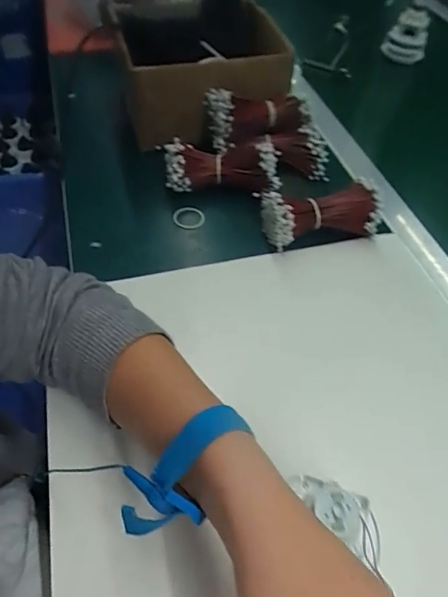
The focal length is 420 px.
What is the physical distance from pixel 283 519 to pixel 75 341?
0.173 metres

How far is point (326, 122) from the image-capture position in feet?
1.799

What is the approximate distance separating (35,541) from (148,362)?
23.9 cm

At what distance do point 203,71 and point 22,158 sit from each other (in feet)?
3.521

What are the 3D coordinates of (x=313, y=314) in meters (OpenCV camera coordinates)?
(0.099, 0.018, 0.472)

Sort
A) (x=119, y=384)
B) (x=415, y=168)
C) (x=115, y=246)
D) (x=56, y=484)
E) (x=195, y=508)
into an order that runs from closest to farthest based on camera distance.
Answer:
1. (x=195, y=508)
2. (x=119, y=384)
3. (x=56, y=484)
4. (x=115, y=246)
5. (x=415, y=168)

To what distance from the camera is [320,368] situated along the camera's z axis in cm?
50.2

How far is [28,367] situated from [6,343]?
3.0cm

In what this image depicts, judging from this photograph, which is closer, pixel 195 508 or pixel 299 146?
pixel 195 508

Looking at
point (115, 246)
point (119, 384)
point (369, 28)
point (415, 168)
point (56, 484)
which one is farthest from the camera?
point (415, 168)

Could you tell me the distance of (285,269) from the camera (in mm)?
450

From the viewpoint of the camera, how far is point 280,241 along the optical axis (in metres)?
0.441

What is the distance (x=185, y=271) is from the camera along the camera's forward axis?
1.429ft

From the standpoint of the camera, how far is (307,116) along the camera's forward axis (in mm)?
512

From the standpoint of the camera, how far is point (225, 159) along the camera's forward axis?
19.67 inches

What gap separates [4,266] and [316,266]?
298 millimetres

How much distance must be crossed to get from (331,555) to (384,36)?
0.873 meters

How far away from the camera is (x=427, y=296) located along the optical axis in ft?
1.432

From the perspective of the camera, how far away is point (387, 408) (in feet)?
1.626

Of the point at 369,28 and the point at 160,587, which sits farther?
the point at 369,28

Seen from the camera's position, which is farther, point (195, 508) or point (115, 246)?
point (115, 246)

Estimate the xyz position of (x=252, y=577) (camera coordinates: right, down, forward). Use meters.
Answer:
(0.011, 0.113, 0.171)

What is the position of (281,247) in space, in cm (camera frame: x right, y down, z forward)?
(6.1, -5.3, 44.7)
